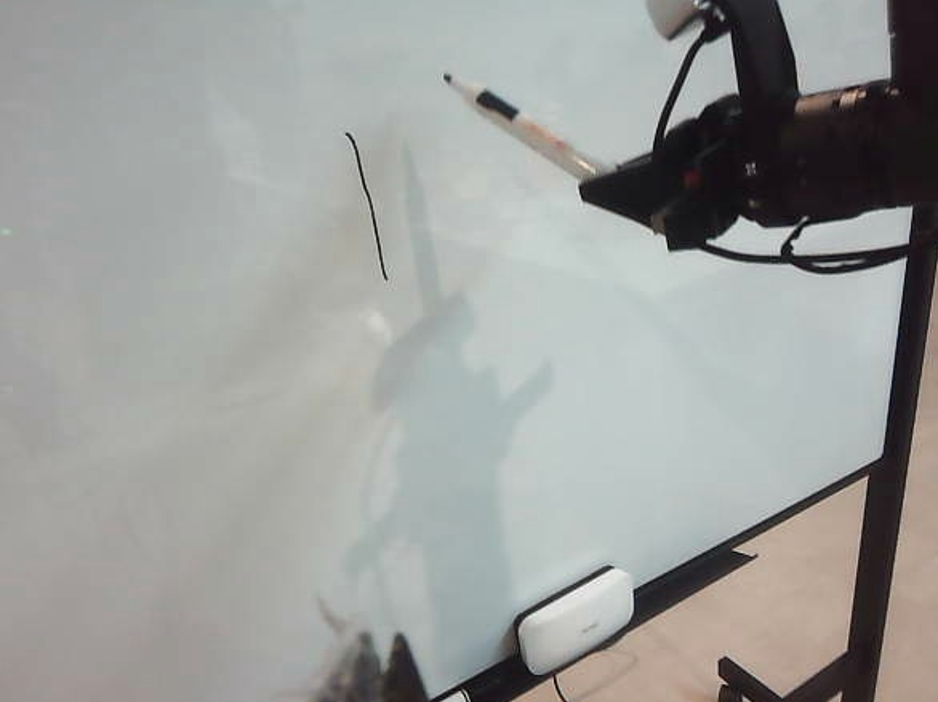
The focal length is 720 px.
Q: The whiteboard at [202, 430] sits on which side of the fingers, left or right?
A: Left.
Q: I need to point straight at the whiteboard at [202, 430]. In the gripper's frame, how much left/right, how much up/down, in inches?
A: Left by 6.3 in, then down by 7.7 in.
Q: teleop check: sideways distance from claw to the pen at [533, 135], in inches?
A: Right by 2.2 in.
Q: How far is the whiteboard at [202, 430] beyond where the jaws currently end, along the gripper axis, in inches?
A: 13.5 in.
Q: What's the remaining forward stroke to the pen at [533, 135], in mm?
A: 378 mm.
